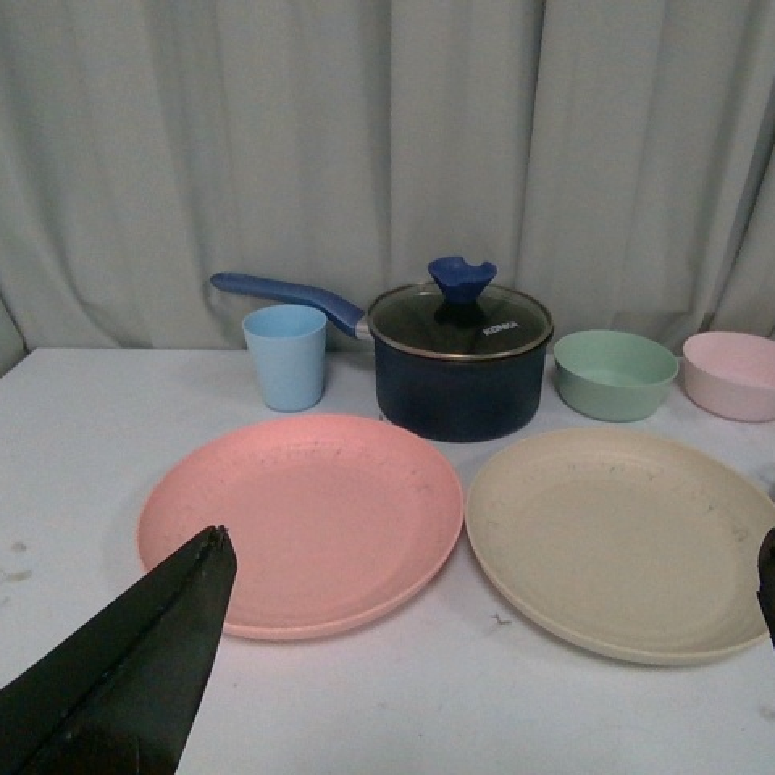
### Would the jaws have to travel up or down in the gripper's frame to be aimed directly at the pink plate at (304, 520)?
Shift down.

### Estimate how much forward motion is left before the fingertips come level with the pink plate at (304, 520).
Still 292 millimetres.

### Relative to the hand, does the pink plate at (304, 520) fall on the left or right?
I'd say left.

